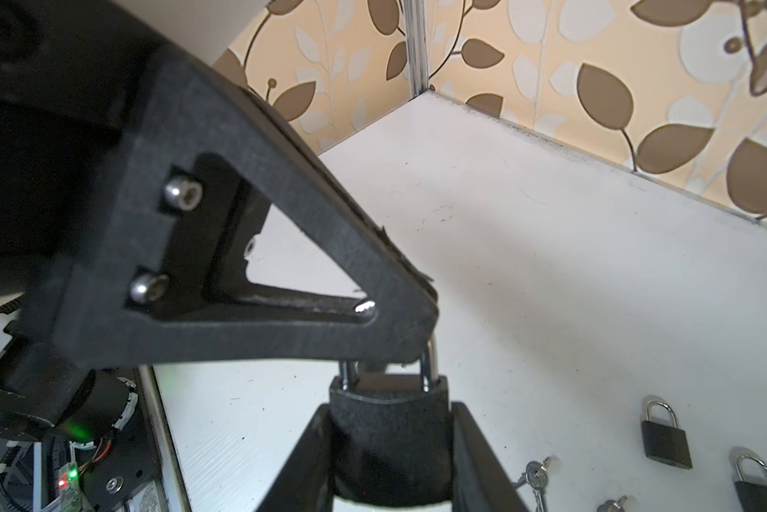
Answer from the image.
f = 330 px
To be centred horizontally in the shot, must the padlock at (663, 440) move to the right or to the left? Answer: Left.
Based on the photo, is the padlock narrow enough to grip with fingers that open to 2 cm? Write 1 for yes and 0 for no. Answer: 0
